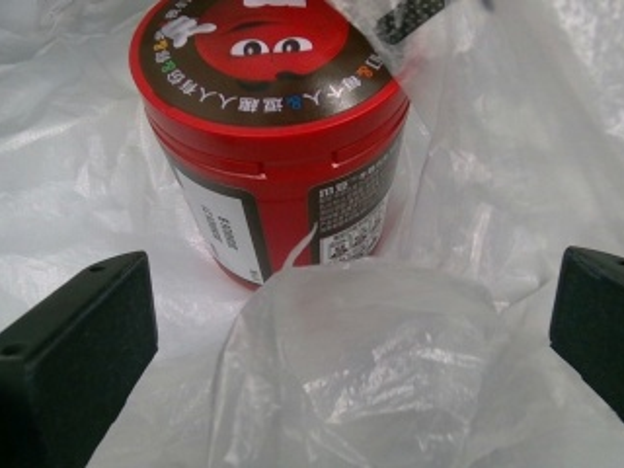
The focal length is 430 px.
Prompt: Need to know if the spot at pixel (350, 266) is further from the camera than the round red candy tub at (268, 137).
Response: Yes

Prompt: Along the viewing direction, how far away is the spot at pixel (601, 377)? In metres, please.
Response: 0.075

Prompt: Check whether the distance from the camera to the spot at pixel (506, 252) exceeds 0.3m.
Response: No

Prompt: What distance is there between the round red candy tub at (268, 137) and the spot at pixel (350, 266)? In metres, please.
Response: 0.054

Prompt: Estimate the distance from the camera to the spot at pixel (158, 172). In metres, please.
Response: 0.166

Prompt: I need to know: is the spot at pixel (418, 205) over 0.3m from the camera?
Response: No

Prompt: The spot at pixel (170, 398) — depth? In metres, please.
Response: 0.123

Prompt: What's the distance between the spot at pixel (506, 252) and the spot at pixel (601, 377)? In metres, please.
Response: 0.068

